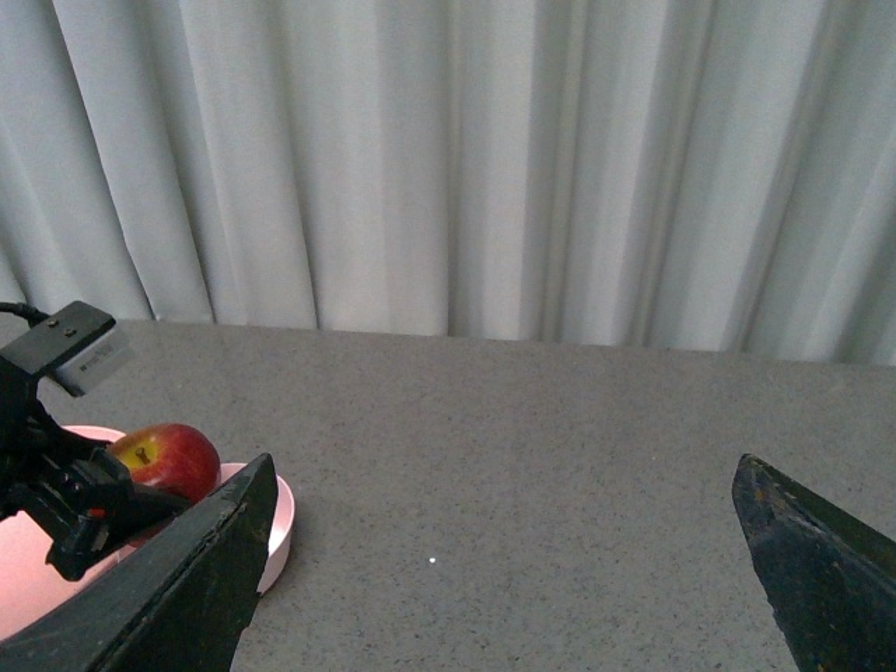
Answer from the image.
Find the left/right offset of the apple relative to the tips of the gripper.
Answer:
189 mm to the left
